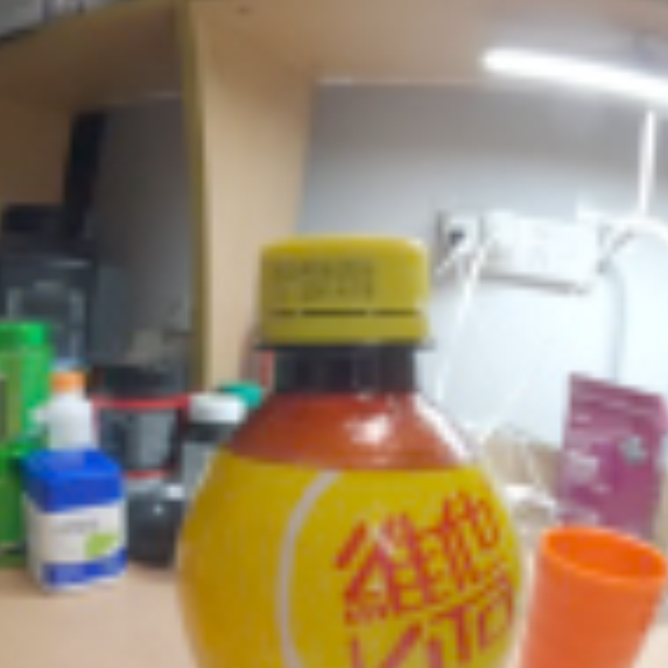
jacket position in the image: Not in this picture
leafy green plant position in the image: Leafy green plant not found
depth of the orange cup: 24.9 cm
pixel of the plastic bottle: <362, 664>
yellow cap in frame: Yes
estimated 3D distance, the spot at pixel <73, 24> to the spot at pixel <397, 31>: 30.3 cm
